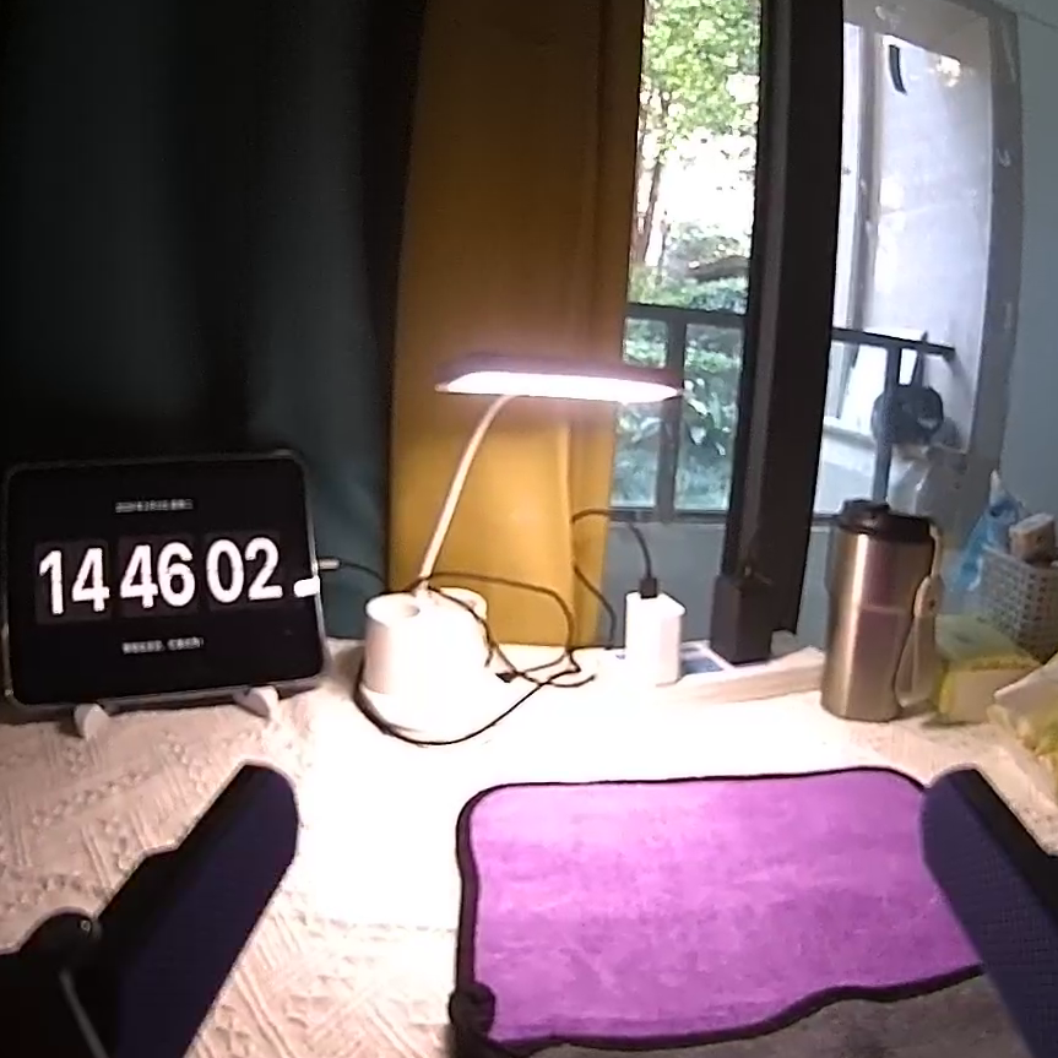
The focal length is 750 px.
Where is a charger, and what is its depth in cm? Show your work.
Location: (655, 630)
Edges: (650, 687), (656, 593)
Size in pixels = √((656 - 650)² + (687 - 593)²) = 94 px
Actual size ≈ 7.1 cm
Distance = focal length · actual size / size in pixels = 750 · 7.1 / 94 = 56.6 cm
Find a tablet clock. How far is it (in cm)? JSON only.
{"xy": [162, 581], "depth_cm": 48.1}
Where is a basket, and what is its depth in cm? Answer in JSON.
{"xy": [1038, 600], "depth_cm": 59.2}
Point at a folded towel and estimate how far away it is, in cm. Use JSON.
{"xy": [707, 900], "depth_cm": 35.1}
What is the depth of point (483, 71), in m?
0.447
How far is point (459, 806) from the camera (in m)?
0.423
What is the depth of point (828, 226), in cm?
67.1
